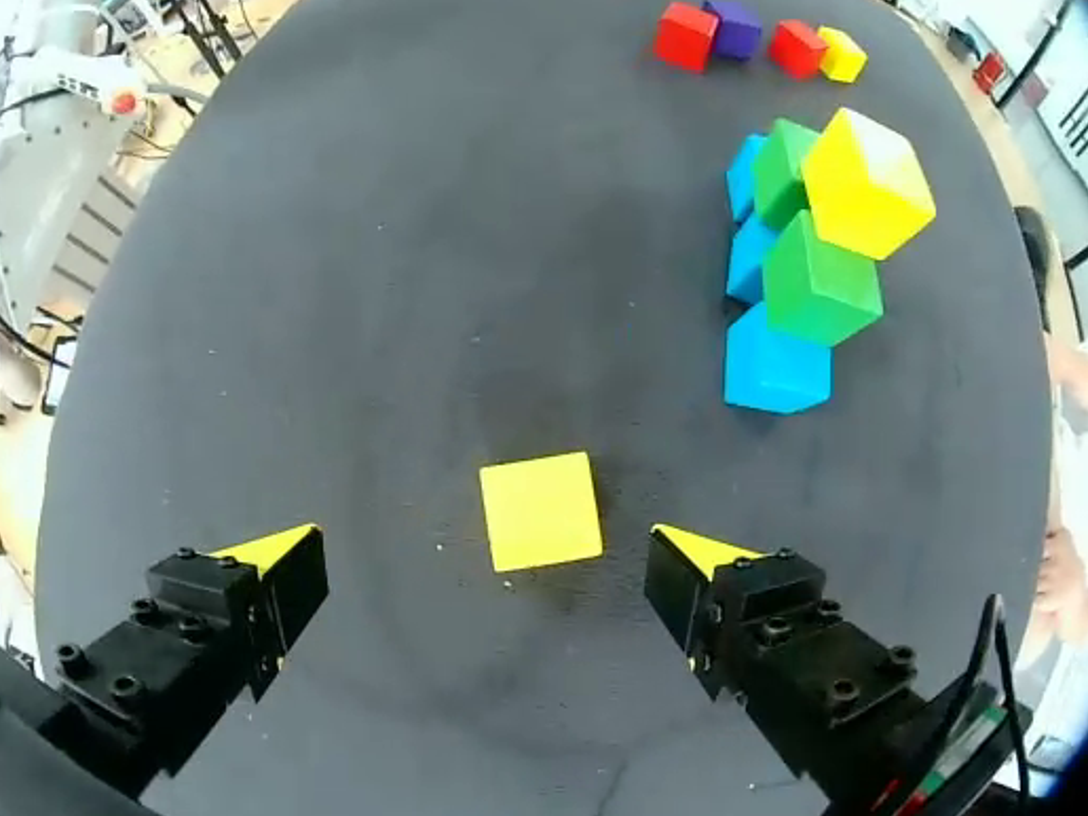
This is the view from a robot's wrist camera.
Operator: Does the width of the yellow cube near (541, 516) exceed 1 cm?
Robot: yep
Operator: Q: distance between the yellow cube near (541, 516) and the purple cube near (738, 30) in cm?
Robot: 28.5 cm
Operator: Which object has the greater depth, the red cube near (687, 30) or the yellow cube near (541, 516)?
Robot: the red cube
